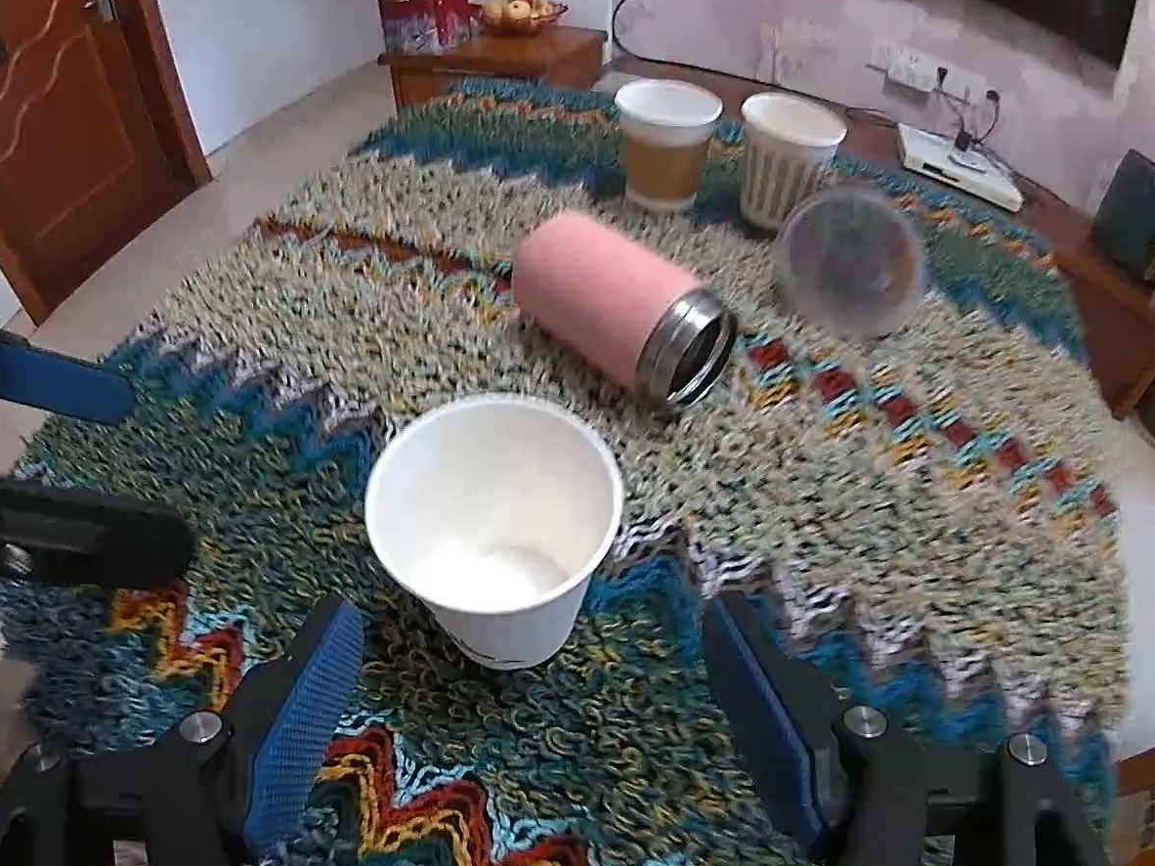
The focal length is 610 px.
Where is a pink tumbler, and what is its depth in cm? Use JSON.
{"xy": [610, 298], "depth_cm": 26.6}
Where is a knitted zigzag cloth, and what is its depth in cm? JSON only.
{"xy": [555, 841], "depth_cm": 18.0}
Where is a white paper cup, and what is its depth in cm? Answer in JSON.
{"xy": [794, 135], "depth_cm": 32.6}
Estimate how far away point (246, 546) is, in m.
0.255
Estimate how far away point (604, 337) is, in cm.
27.1
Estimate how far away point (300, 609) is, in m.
0.238
